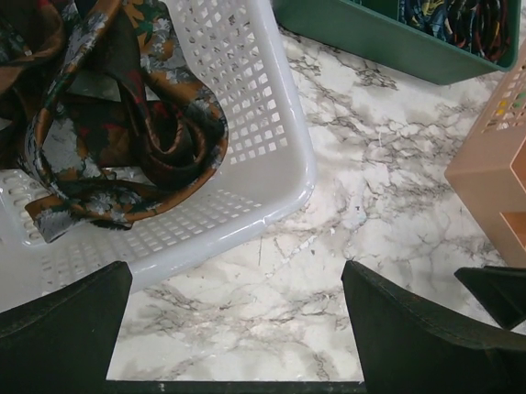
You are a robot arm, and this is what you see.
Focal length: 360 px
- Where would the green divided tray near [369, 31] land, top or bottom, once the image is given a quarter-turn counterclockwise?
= top
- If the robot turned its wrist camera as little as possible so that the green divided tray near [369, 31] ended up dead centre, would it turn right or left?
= right
